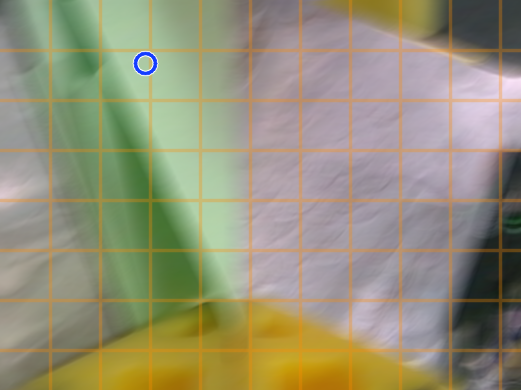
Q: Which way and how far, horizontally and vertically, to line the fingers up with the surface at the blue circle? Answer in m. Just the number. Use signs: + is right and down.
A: -0.01, -0.05
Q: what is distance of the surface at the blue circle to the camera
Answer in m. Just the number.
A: 0.08
